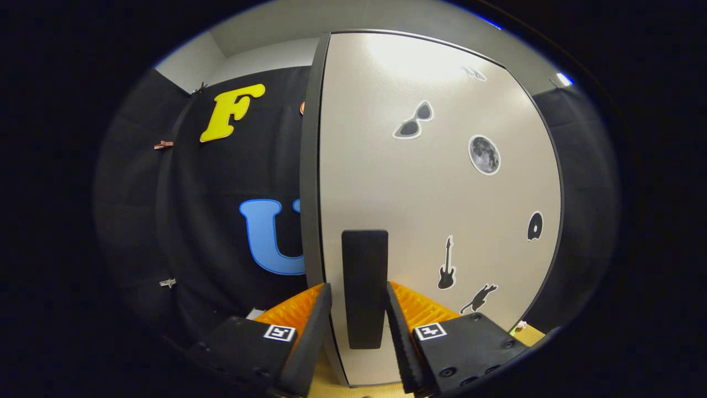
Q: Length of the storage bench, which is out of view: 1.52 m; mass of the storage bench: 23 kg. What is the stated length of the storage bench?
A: 1.52 m
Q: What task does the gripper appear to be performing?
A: Grasping a door's black handle
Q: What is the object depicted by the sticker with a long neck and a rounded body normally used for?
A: Playing music
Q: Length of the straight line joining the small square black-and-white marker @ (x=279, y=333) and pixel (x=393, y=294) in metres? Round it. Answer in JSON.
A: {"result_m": 0.08}
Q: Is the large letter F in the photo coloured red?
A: No, the letter F is yellow.
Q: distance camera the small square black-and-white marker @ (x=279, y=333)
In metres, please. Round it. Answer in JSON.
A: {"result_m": 0.06}
